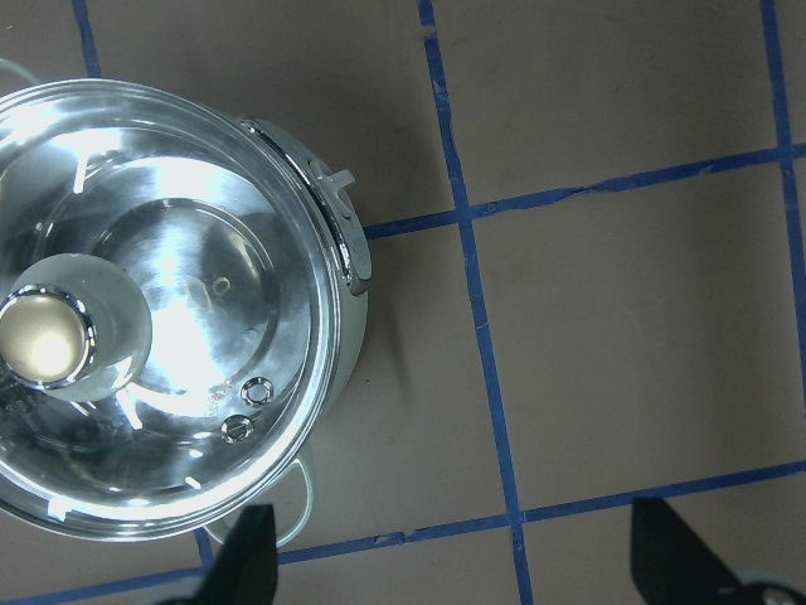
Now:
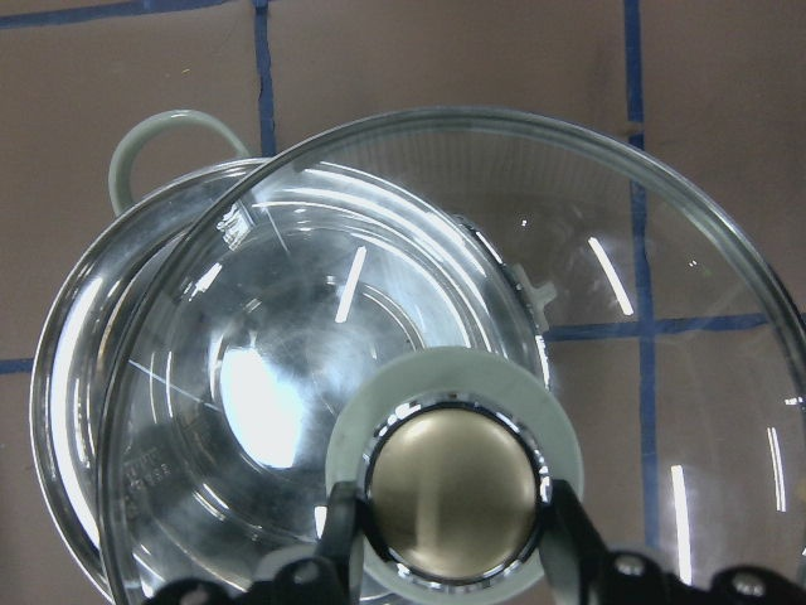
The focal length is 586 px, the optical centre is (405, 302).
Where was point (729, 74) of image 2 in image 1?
out of view
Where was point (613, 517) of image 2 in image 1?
[458, 385]
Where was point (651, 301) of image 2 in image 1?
[465, 189]
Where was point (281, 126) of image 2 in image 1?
[106, 69]
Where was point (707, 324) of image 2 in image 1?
[515, 204]
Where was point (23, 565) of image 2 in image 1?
out of view
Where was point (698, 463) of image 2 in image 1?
[524, 328]
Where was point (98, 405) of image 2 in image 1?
out of view
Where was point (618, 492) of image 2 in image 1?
[459, 363]
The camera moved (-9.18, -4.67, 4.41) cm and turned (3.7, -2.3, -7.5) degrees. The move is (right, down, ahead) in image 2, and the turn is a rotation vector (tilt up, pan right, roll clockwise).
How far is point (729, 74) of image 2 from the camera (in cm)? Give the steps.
In image 1: out of view, so can't triangulate
Estimated depth ≈ 37.2 cm
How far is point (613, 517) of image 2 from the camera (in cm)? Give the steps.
In image 1: (458, 385)
Lens distortion: small
Without the rotation = (458, 385) rotated by (-3.7, 2.3, 7.5) degrees = (469, 432)
Disparity in x = 469 − 613 = -144 px
Pixels from centre = 469 − 405 = 64 px
Depth = (focal length × move right − pixels from centre × move ahead) ÷ disparity = (586 × (-9.18) − 64 × 4.41) ÷ (-144) = (-5379.48 − 282.24) ÷ (-144) = -5661.72 ÷ (-144) = 39.3 cm
